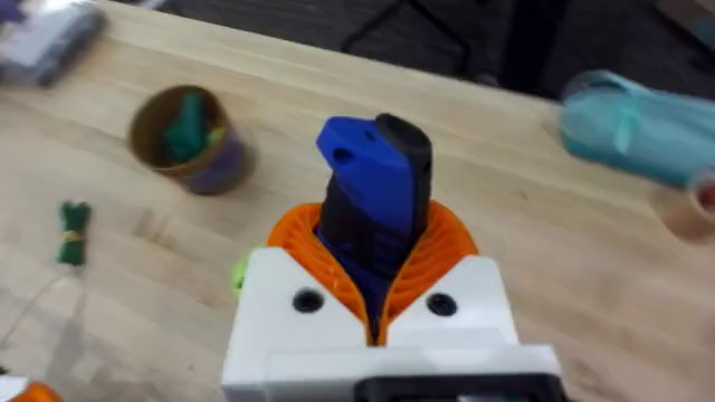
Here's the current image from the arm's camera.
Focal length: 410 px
distance camera the spot at pixel (107, 226)
A rough figure will do. Say it as you would aloud.
Sixty-one centimetres

Estimate how far from the lens the spot at pixel (266, 279) is. A rough figure will do. Say it as you would aloud.
Thirteen centimetres

Is the spot at pixel (312, 76) at a shallower depth than the spot at pixel (524, 274)? Reply YES or NO.
NO

When you look at this picture and think about how far things are from the camera, which would you say is nearer, the spot at pixel (373, 227) or the spot at pixel (269, 192)?
The spot at pixel (373, 227)

At what distance from the camera does the spot at pixel (111, 332) appear? A rough figure will do. Say it as you would aloud.
Fifty-four centimetres

Determine the distance from the spot at pixel (111, 332) to the spot at pixel (107, 226). A rough figure will do. Say it as you would aloud.
Sixteen centimetres

